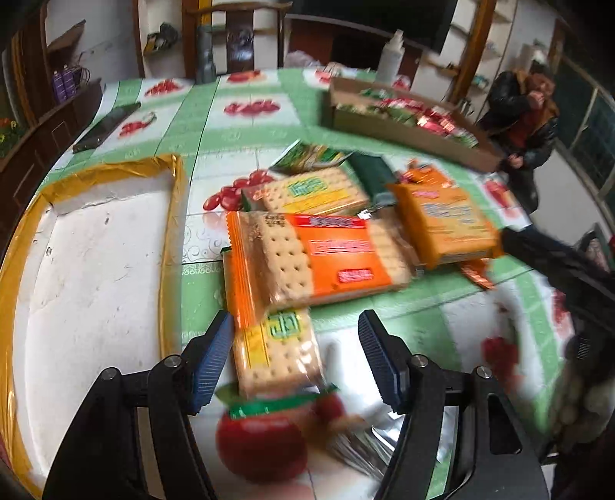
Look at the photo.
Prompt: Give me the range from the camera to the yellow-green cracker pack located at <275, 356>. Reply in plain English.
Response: Its depth is about 116 millimeters.

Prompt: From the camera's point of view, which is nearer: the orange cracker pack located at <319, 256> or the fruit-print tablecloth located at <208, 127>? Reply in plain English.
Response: Should be the orange cracker pack.

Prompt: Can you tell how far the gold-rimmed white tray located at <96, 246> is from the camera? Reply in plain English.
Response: The camera is 156 millimeters from the gold-rimmed white tray located at <96, 246>.

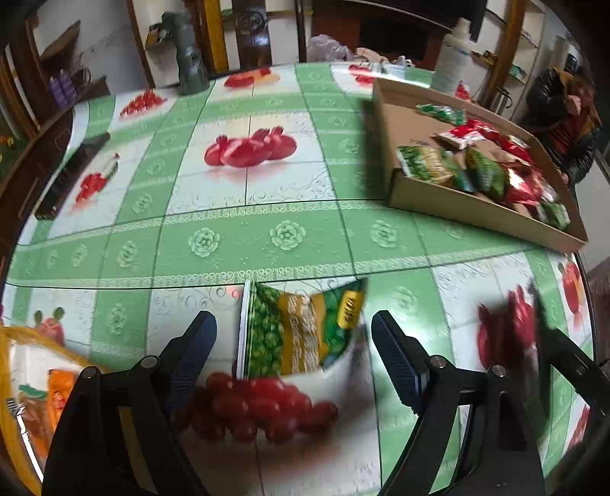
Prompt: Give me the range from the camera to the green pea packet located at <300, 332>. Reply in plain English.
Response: Its depth is about 105 millimeters.

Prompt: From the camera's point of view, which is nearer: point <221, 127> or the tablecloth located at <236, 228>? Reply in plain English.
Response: Should be the tablecloth located at <236, 228>.

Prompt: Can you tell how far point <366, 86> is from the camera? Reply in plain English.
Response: The camera is 287 millimeters from point <366, 86>.

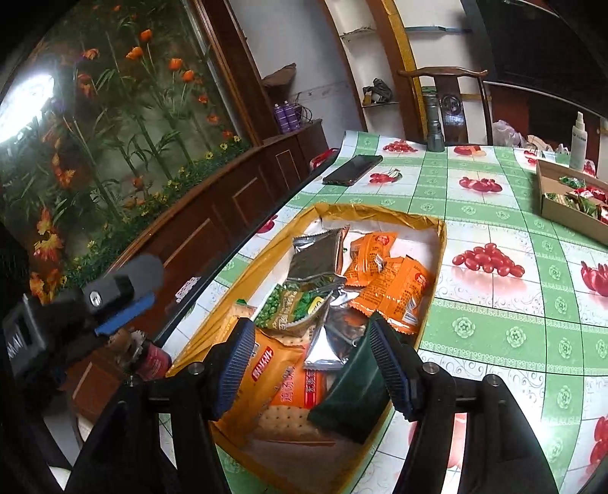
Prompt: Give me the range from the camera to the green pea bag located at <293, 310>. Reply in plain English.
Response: Its depth is about 198 millimeters.

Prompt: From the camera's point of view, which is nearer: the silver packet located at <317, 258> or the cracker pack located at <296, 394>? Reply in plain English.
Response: Should be the cracker pack.

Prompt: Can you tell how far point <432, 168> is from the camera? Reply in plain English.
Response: The camera is 420 millimeters from point <432, 168>.

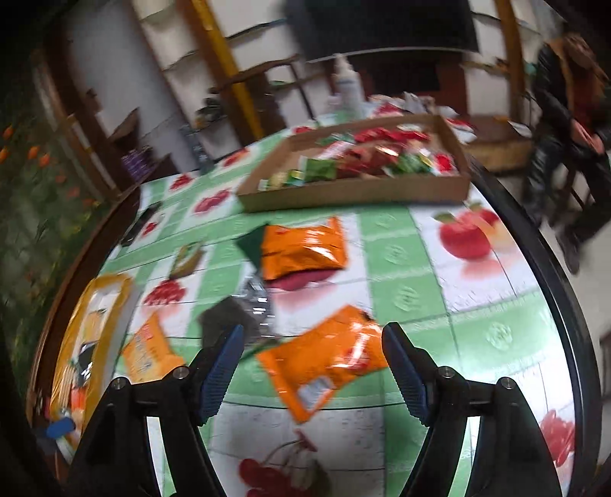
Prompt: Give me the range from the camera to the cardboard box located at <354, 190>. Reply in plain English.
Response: Its depth is about 248 millimeters.

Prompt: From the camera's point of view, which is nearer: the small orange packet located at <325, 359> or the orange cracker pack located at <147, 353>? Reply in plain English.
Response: Should be the small orange packet.

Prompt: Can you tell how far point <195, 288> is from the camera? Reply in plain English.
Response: The camera is 263 millimeters from point <195, 288>.

